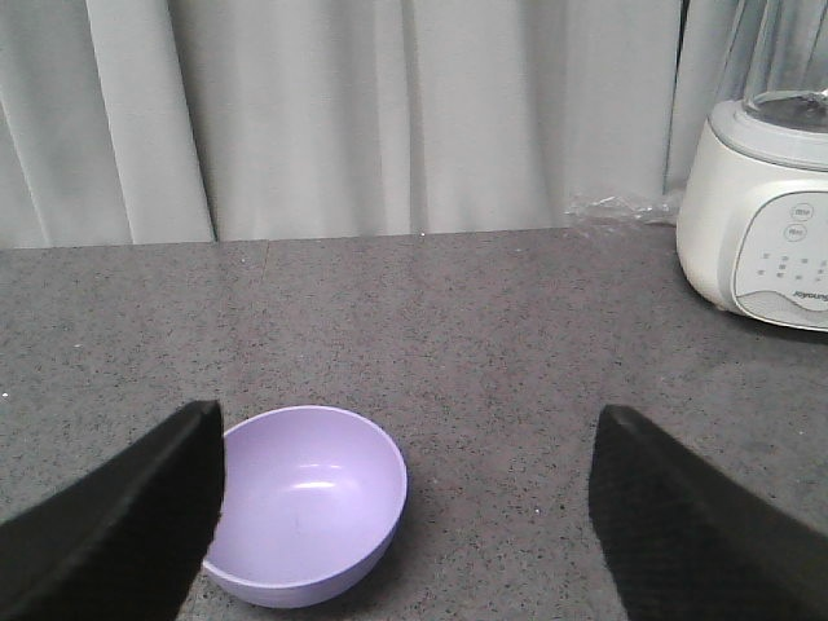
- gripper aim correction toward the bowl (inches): left: 2.6, down: 8.5
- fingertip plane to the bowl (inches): 10.3
